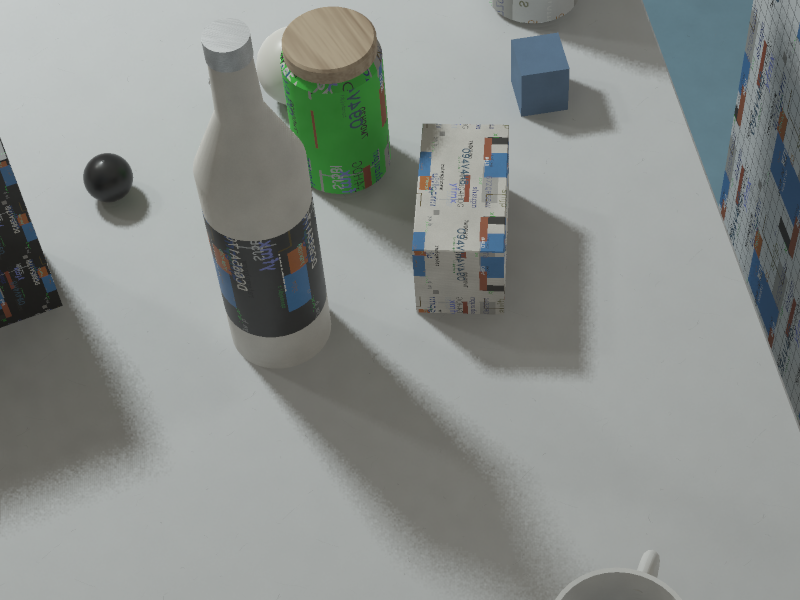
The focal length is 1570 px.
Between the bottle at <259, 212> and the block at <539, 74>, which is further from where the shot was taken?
The farther one is the block.
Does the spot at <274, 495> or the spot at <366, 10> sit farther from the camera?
The more distant is the spot at <366, 10>.
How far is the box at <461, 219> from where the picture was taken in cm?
Its depth is about 114.8 cm.
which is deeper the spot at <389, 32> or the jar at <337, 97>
It would be the spot at <389, 32>.
